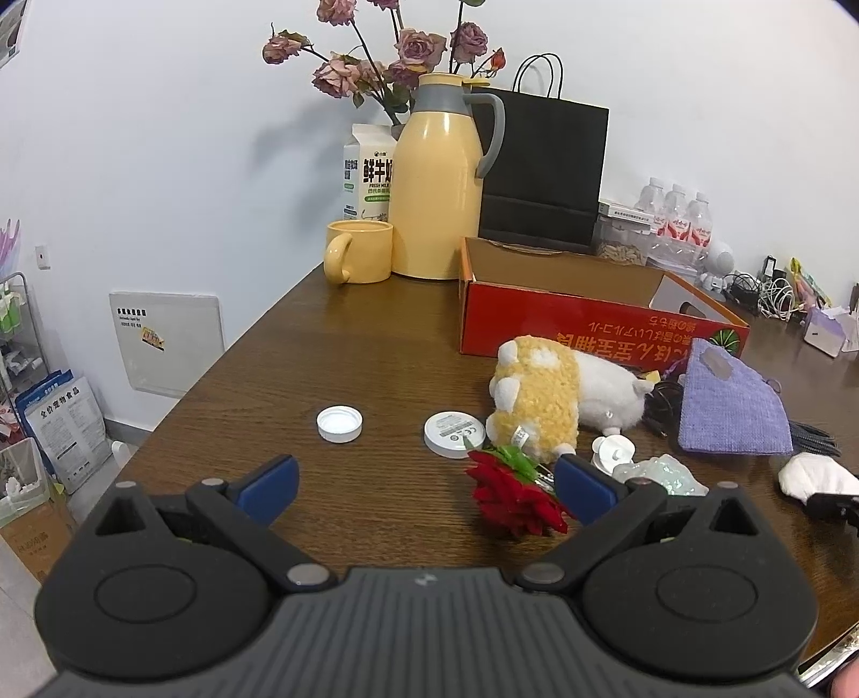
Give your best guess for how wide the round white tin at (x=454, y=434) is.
About 4.1 cm.
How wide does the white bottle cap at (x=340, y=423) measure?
3.0 cm or so.
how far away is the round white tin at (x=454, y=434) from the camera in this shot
Estimated at 25.7 cm.
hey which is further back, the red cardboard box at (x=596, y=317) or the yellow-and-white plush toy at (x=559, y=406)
It's the red cardboard box.
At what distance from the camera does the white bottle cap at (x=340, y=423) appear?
Estimated at 25.8 cm.
